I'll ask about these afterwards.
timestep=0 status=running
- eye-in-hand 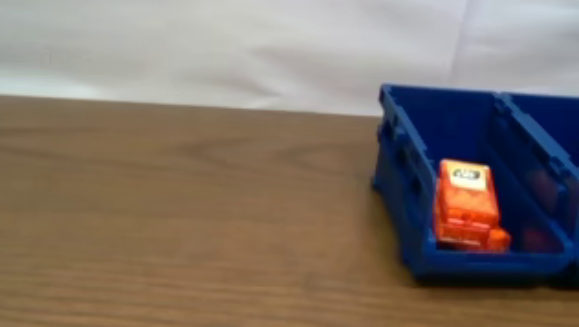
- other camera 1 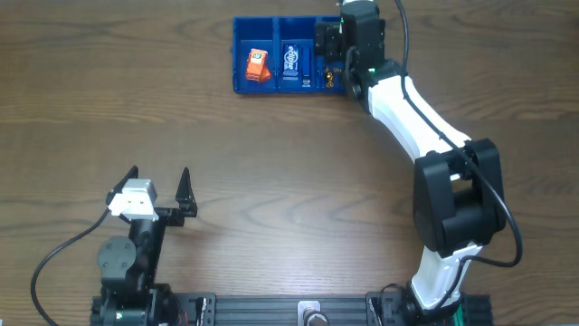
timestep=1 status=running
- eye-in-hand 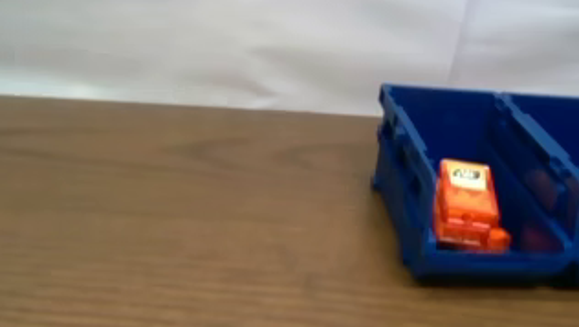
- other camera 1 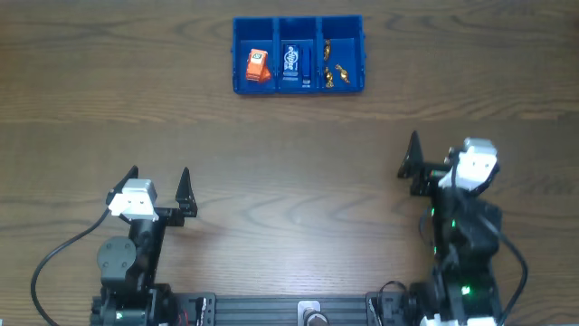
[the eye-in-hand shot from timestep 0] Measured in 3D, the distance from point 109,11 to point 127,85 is seventy-three millimetres.
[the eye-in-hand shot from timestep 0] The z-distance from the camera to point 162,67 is five hundred ninety-six millimetres.
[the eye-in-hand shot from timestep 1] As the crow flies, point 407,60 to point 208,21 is two hundred one millimetres.
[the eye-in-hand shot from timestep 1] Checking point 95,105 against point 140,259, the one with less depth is point 140,259.
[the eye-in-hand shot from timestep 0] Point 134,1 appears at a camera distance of five hundred sixty-seven millimetres.
